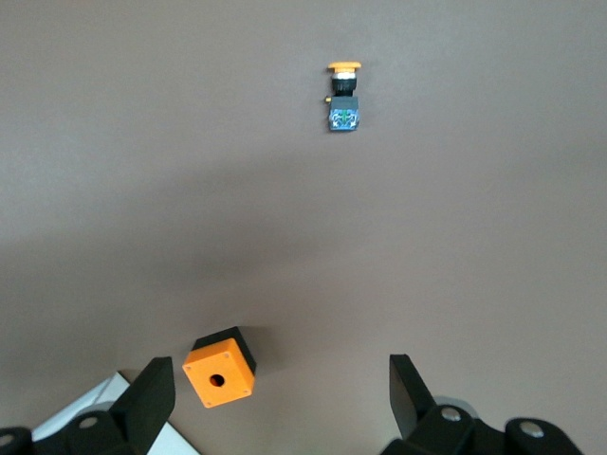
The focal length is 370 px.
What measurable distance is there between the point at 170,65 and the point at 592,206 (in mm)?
578

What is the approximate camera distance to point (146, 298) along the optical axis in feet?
1.768

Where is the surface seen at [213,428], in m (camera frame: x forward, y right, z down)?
(0.610, -0.154, 0.335)

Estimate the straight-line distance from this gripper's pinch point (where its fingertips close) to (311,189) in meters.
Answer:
0.344

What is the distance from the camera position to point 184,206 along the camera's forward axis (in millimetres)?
498

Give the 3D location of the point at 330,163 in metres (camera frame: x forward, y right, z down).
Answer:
(0.478, 0.032, -0.085)

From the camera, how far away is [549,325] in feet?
1.784

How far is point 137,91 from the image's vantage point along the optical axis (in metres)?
0.455

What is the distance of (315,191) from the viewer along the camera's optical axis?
48.9cm

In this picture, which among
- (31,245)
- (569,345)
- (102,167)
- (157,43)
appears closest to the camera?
(157,43)

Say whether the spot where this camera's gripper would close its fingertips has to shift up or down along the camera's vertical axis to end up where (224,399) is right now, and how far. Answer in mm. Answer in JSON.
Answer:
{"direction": "down", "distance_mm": 180}

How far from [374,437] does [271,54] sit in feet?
1.992

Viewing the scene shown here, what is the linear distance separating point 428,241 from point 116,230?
0.434m

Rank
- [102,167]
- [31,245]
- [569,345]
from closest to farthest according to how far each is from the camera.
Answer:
1. [102,167]
2. [31,245]
3. [569,345]

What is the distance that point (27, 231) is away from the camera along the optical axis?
1.674ft

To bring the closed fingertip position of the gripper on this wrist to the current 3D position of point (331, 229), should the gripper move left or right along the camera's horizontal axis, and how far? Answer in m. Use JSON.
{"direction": "right", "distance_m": 0.046}

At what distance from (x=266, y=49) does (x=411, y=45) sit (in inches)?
6.83

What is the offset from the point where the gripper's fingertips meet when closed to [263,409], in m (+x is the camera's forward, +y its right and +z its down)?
(0.433, -0.059, 0.235)

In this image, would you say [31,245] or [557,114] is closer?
[557,114]

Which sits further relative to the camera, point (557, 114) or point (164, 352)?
point (164, 352)

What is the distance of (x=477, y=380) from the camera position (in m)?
0.575

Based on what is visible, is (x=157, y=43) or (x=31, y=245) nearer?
(x=157, y=43)

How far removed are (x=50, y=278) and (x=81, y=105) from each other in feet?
0.835

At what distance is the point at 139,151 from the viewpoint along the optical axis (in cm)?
47.6

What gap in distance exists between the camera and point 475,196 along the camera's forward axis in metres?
0.488

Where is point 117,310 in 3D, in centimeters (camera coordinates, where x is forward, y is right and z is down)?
(54.5, -28.2, 12.2)

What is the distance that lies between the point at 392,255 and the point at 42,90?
50.2cm
